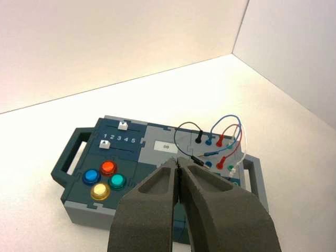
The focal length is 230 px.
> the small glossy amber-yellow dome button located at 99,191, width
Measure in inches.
Maybe 1.2 inches.
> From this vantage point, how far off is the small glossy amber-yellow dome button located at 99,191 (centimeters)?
Around 38.2 centimeters.
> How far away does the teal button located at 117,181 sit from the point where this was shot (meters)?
0.399 meters, roughly.
